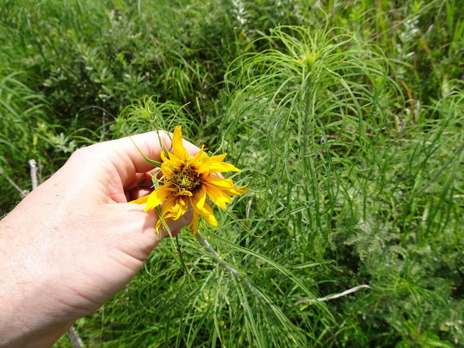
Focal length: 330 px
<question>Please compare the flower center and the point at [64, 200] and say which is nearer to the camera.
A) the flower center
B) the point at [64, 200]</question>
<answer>A</answer>
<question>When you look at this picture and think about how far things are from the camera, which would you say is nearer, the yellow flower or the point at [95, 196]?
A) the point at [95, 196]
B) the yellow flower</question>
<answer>B</answer>
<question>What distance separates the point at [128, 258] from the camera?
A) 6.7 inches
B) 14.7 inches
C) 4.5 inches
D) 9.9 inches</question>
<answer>D</answer>
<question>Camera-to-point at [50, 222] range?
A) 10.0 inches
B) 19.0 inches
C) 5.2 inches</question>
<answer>A</answer>
